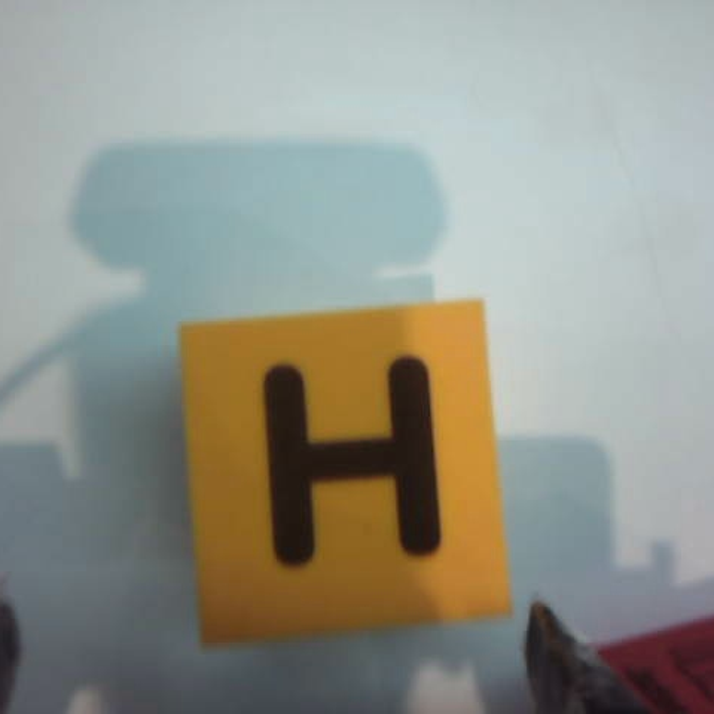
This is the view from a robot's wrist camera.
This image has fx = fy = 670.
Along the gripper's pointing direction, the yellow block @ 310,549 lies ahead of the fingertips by 1.2 centimetres.
